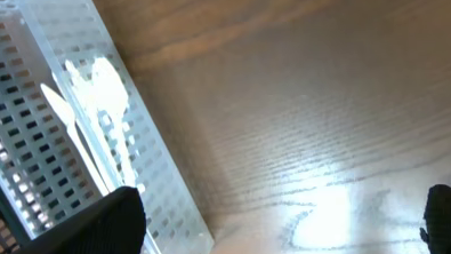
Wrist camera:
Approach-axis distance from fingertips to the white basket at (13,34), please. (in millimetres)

301 mm

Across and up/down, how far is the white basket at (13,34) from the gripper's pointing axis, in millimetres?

left by 284 mm; down by 48 mm

